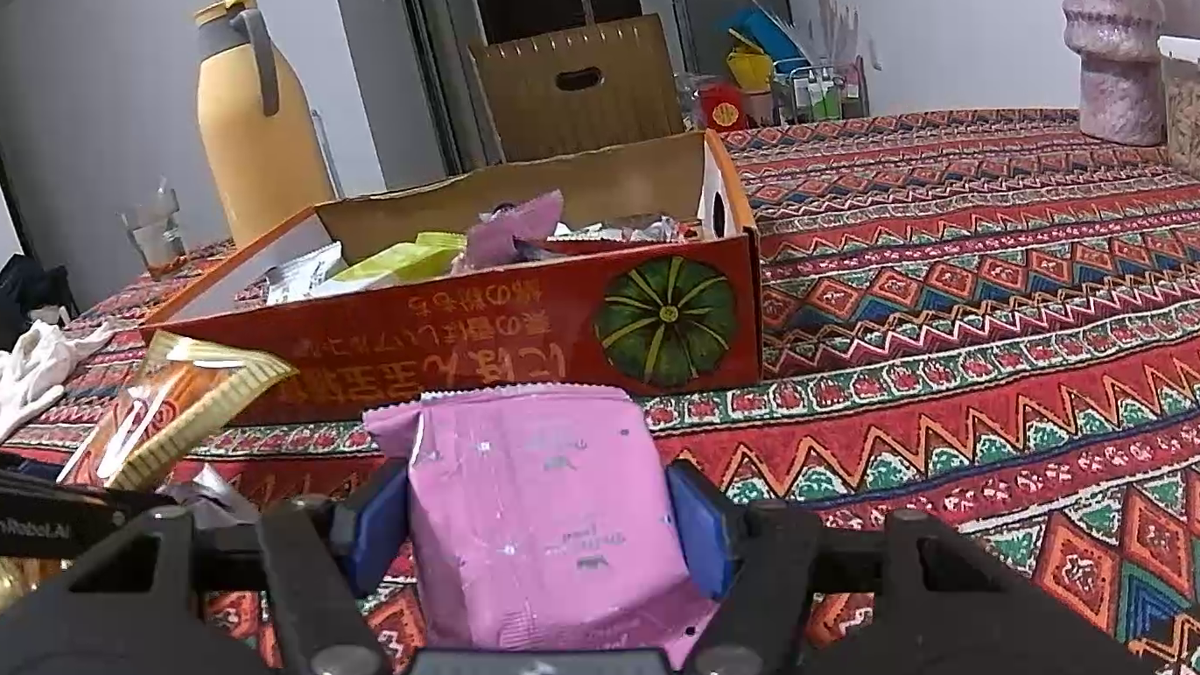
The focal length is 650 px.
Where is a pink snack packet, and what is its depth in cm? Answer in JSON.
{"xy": [538, 517], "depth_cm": 12.2}
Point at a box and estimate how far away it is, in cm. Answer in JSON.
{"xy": [502, 334], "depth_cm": 27.6}
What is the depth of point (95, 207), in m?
3.193
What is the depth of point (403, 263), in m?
0.404
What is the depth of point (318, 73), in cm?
273.7
